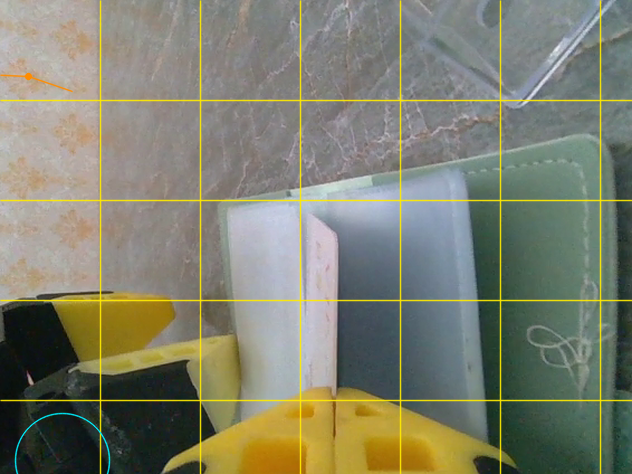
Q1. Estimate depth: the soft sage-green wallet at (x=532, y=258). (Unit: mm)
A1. 81 millimetres

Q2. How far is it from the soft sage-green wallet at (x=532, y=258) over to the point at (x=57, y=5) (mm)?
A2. 806 millimetres

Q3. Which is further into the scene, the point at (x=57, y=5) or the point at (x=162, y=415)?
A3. the point at (x=57, y=5)

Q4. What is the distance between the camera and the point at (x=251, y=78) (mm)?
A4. 193 millimetres

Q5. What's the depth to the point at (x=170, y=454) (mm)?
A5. 150 millimetres

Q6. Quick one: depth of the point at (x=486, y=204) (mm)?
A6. 89 millimetres

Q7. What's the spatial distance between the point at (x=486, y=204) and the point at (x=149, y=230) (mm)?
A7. 329 millimetres

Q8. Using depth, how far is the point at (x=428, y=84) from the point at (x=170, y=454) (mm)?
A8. 143 millimetres

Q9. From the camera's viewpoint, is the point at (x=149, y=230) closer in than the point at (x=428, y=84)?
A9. no

